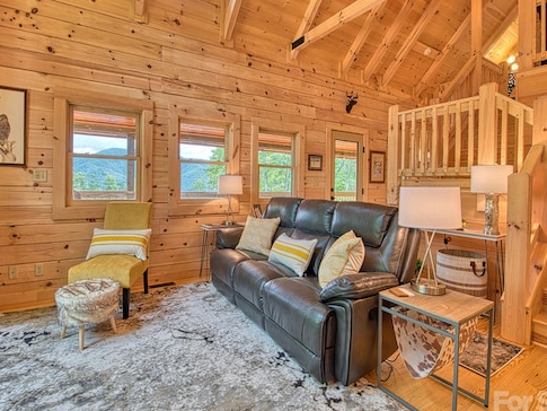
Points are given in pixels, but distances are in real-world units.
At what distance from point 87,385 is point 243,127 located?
3.40 metres

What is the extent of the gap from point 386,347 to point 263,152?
322 centimetres

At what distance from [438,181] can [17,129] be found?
5.13 meters

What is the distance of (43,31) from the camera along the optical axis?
284 cm

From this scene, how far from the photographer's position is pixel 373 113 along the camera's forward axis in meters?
5.92

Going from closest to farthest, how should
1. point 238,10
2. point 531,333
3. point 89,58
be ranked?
point 531,333
point 89,58
point 238,10

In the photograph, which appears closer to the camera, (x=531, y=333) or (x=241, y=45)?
(x=531, y=333)

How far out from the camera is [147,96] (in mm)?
3472

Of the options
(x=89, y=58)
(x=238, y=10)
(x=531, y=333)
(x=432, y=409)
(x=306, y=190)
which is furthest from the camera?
(x=306, y=190)

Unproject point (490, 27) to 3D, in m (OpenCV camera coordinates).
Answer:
(4.34, -3.62, 6.26)

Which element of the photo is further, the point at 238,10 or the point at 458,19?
the point at 458,19

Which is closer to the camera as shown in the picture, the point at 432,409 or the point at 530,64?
the point at 432,409

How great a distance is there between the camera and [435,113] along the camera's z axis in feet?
13.7

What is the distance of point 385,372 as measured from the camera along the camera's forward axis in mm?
2152

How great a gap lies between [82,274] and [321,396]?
206 centimetres

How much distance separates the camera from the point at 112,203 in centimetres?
316

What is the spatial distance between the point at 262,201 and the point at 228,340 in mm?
2472

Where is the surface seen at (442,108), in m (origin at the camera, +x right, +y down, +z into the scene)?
(2.22, -1.30, 4.12)

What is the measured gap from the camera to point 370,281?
1.95 meters

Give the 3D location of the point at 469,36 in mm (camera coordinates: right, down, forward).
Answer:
(3946, -3451, 6255)

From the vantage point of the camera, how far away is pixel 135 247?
2914mm

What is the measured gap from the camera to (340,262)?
2.25m

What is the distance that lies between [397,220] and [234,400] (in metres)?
1.61
